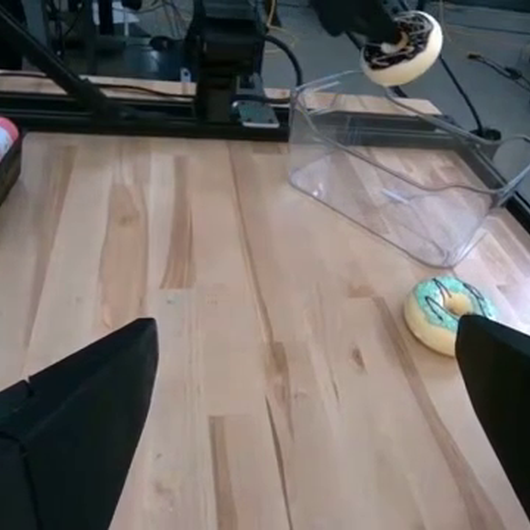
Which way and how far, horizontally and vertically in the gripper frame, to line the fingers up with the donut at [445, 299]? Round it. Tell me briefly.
It's 6 inches to the right and 5 inches down.
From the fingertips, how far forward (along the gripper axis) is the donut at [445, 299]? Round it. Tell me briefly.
About 12 inches, forward only.
